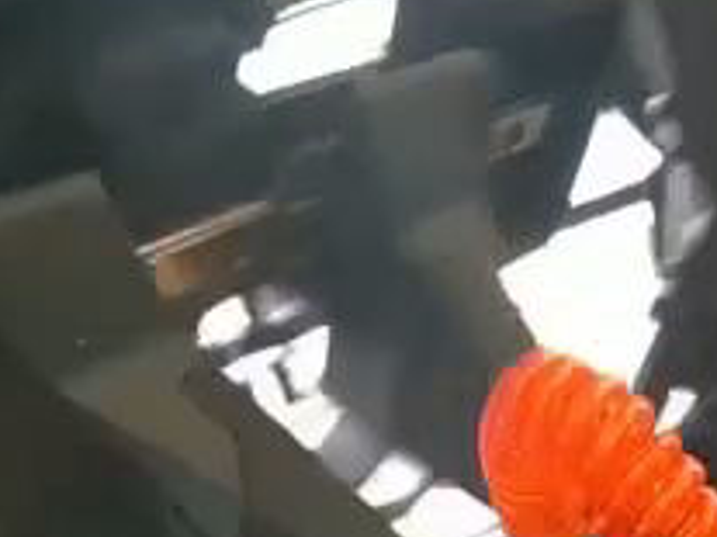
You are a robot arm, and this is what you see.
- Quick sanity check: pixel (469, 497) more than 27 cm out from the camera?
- Nope
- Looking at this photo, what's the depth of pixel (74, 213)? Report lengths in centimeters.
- It's roughly 13.5 cm from the lens.
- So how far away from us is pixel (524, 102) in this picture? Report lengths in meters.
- It's roughly 0.211 m from the lens.
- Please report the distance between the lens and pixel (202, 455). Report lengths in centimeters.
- Pixel (202, 455) sits about 12.7 cm away.
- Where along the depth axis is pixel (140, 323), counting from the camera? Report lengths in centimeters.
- About 13.6 cm.
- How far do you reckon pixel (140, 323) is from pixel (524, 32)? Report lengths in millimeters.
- roughly 94 mm
